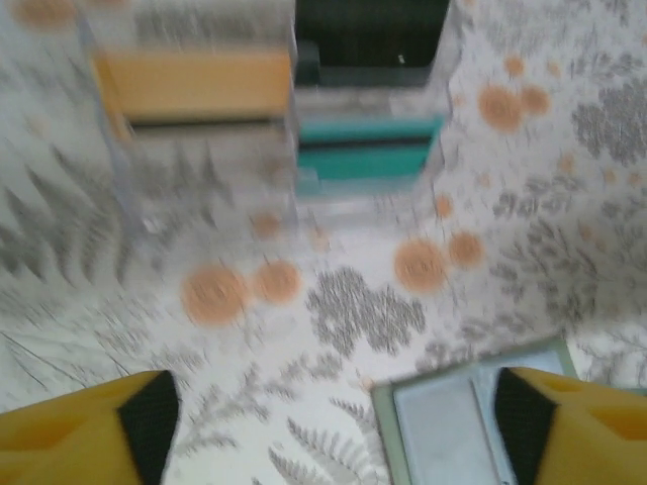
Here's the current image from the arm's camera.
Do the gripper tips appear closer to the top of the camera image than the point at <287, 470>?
yes
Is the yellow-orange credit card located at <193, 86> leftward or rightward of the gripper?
left
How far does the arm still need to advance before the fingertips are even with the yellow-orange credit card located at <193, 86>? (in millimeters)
147 mm
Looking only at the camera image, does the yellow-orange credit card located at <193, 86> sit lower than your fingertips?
no
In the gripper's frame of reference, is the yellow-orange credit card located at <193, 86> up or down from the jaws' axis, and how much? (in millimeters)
56 mm up
